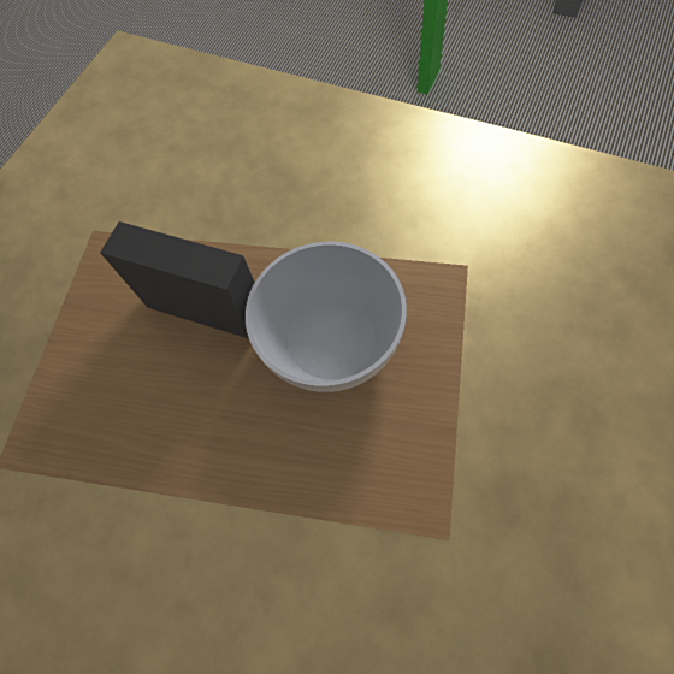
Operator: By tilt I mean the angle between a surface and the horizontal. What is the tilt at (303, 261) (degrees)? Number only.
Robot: 80
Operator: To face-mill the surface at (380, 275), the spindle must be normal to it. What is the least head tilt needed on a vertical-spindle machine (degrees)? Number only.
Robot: 81
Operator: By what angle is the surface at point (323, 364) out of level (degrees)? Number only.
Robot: 0
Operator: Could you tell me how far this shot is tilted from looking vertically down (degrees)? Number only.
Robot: 25
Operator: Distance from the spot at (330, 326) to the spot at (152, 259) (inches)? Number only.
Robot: 7
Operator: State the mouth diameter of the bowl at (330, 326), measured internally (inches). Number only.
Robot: 5
